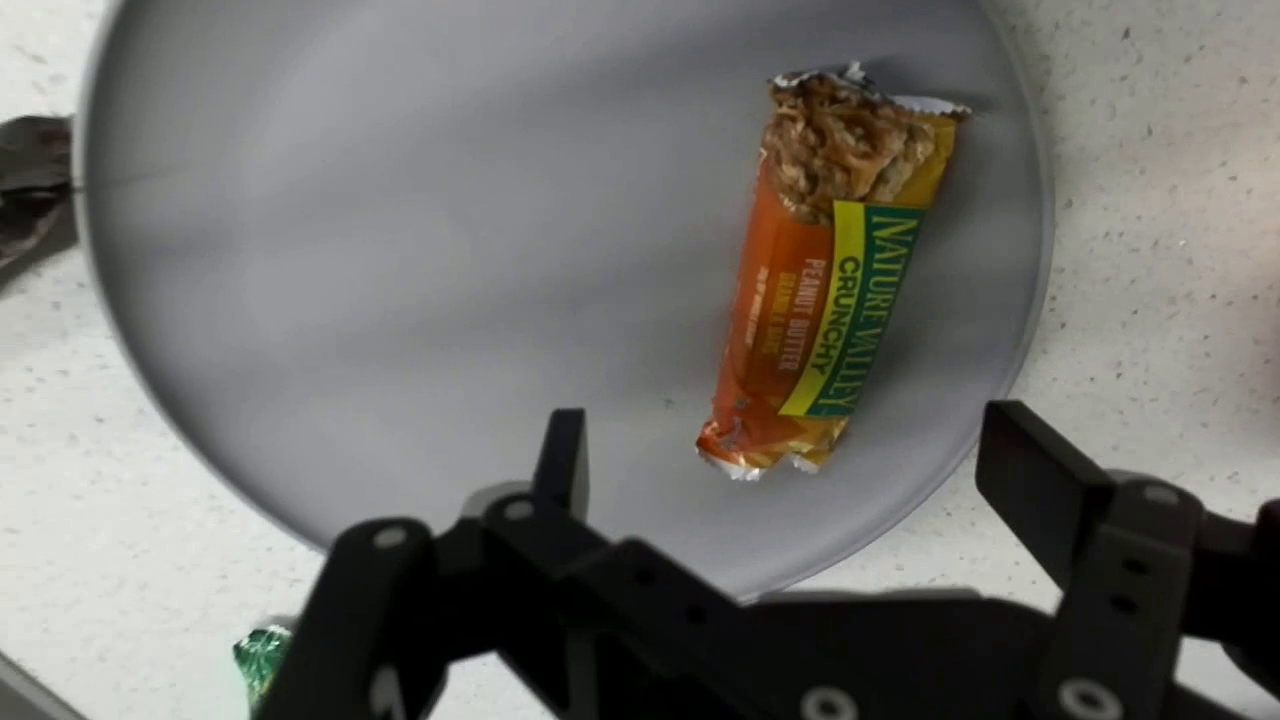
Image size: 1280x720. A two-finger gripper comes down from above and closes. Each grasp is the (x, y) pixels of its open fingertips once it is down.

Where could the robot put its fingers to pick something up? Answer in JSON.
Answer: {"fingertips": [[696, 278], [907, 313]]}

